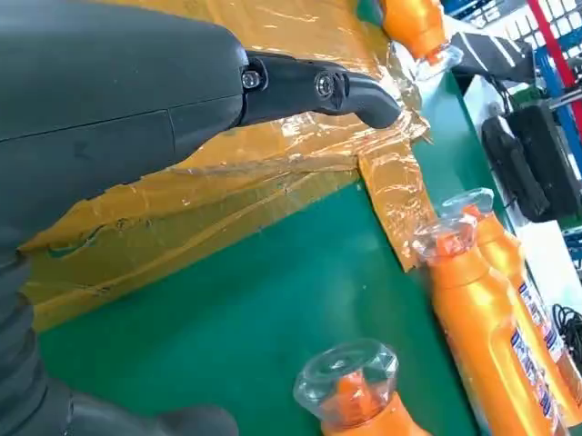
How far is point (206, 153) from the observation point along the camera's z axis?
213 millimetres

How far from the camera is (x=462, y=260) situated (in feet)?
1.046

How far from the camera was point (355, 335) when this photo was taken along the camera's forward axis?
0.274 m

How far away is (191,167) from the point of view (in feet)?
0.669

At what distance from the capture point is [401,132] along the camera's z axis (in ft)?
1.269

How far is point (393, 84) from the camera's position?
1.339ft

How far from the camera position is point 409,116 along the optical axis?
41.7cm

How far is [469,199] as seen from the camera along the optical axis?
15.44 inches
